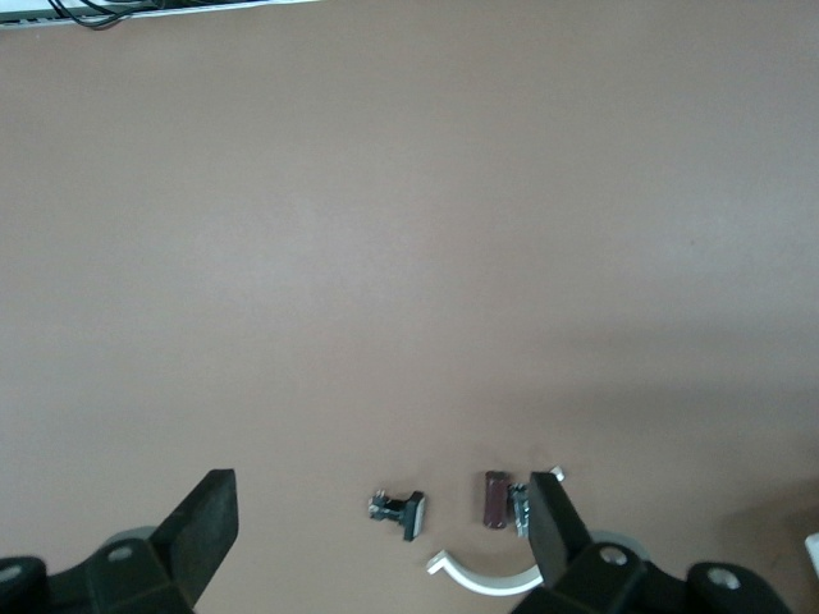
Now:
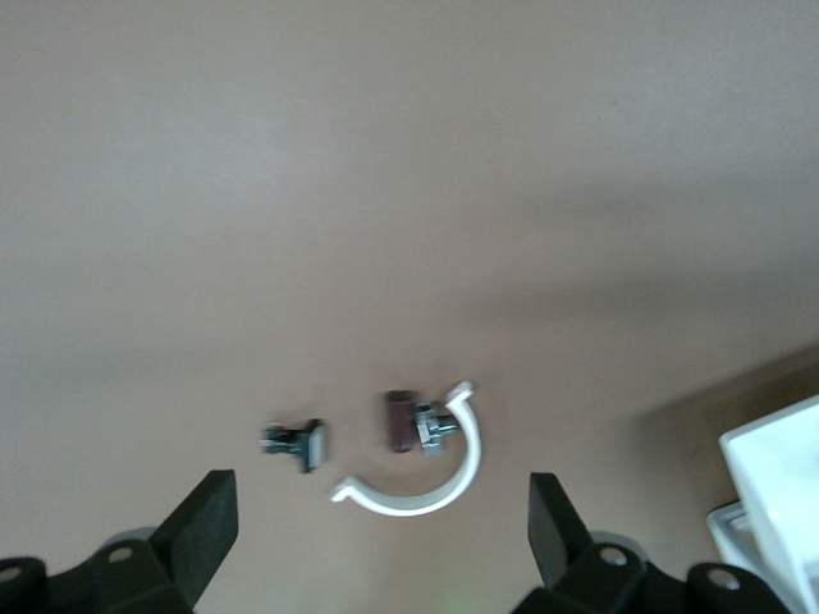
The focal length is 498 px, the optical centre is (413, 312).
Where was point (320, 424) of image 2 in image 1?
[422, 496]
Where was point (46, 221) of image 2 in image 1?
[225, 302]
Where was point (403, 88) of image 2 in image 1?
[522, 222]
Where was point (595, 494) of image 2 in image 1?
hidden
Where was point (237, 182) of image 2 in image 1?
[382, 283]
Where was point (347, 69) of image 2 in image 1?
[480, 205]
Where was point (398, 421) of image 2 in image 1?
[495, 499]
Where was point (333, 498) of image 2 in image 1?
[428, 569]
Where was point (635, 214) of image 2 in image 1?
[711, 331]
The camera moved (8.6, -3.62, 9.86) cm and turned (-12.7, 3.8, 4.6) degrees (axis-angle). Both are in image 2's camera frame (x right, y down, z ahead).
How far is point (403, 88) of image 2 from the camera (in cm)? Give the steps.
Match in image 1: (522, 222)
Lens distortion: small
Without the rotation = (522, 222) rotated by (12.7, -3.8, -4.6) degrees = (482, 95)
Disparity in x = 482 − 403 = 79 px
Pixels from centre = 482 − 413 = 69 px
Depth = (focal length × move right − pixels from centre × move ahead) / disparity = (498 × 8.6 − 69 × 9.86) / 79 = (4282.8 − 680.34) / 79 = 3602.46 / 79 = 45.6 cm
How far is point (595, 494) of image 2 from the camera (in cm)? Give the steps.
Match in image 1: hidden, so can't triangulate
Depth ≈ 56.6 cm
